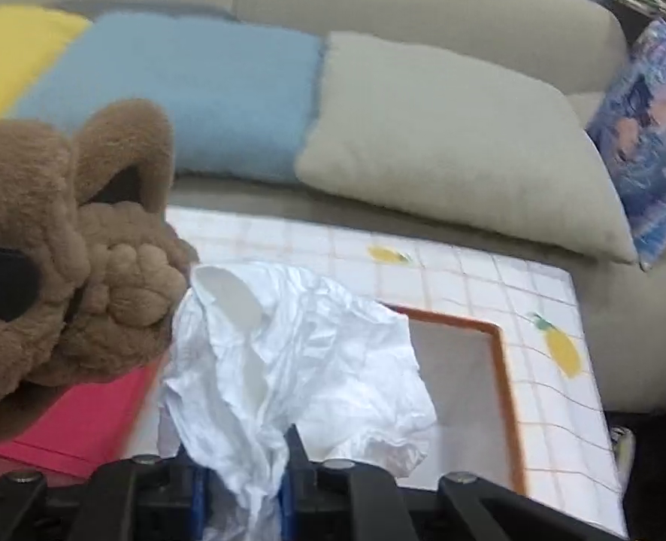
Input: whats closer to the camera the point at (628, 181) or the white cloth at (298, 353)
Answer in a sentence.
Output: Looking at the point at (628, 181) and the white cloth at (298, 353), what sits nearer the lens is the white cloth at (298, 353).
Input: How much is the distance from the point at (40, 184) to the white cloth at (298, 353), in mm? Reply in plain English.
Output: Straight-line distance, the point at (40, 184) to the white cloth at (298, 353): 75 mm.
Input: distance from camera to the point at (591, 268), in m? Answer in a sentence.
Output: The range from the camera to the point at (591, 268) is 0.714 m.
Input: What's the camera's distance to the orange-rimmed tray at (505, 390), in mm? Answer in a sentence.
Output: The distance from the camera to the orange-rimmed tray at (505, 390) is 337 mm.
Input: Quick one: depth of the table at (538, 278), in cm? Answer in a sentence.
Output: The camera is separated from the table at (538, 278) by 64.8 cm.
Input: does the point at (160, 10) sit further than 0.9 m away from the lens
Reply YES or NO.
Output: YES.
